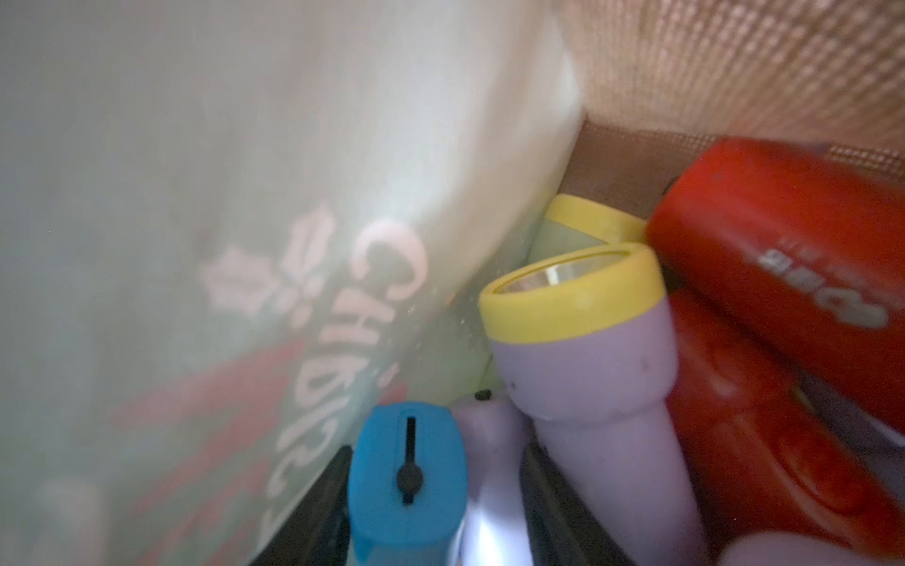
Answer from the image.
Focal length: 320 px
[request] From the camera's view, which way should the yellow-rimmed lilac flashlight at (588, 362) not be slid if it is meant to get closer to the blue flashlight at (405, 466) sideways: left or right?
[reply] right
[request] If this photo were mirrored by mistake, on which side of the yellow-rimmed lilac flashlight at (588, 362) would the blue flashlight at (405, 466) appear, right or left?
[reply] right
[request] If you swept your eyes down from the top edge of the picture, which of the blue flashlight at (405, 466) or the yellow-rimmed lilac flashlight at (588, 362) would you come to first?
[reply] the yellow-rimmed lilac flashlight
